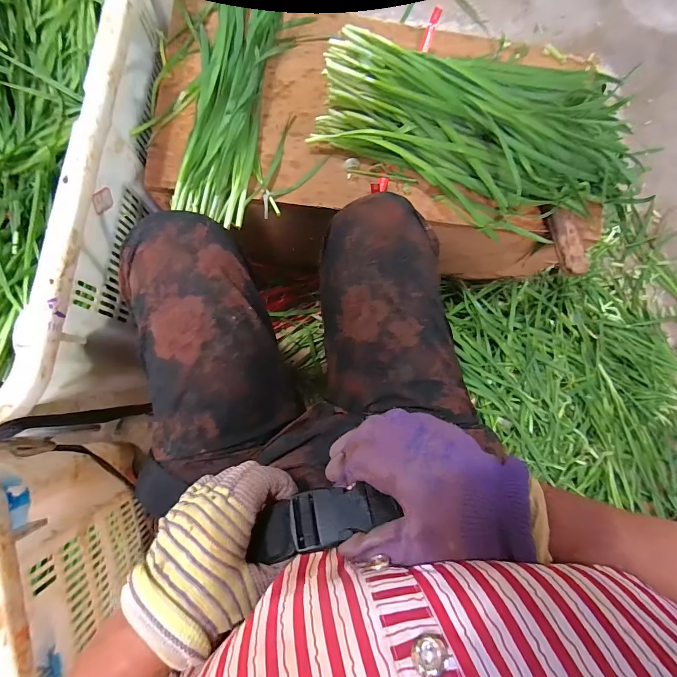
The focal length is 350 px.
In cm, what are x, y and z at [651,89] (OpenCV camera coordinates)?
(75.3, -59.9, 84.3)

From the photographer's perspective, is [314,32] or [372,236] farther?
[314,32]

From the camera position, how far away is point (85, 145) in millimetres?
350

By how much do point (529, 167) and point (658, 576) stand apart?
42.6cm

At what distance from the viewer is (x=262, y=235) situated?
0.574 m

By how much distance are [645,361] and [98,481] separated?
1.013 m

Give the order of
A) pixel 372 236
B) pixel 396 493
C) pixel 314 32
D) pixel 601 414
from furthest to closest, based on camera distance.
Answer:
pixel 601 414 → pixel 314 32 → pixel 372 236 → pixel 396 493

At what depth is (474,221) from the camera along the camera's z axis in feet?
1.561

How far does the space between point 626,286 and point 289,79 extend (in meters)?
0.832

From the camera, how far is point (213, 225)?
0.308 m

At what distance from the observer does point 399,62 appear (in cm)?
40.2

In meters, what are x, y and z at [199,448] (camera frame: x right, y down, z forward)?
(-0.121, 0.096, 0.307)

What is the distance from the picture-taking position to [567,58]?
523 millimetres

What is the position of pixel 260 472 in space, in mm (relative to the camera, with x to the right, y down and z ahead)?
(-53, 91, 237)

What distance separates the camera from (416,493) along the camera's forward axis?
21.6 cm

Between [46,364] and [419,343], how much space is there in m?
0.352

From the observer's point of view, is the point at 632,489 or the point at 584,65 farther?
the point at 632,489

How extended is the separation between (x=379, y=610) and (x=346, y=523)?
6.7cm

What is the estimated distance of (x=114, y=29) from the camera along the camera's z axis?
0.371 metres

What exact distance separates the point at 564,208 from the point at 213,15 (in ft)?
1.753

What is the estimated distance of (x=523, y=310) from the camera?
0.675 meters

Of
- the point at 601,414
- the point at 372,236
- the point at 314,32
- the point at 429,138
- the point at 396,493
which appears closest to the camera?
the point at 396,493

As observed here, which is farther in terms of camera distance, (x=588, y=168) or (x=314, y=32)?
(x=314, y=32)
